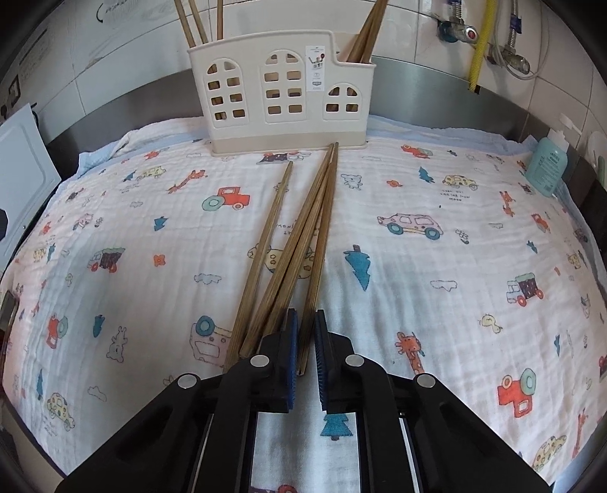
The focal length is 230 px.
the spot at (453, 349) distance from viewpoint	4.4 inches
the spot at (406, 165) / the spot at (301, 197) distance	5.3 inches
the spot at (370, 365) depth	2.8 inches
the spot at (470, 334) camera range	4.6 inches
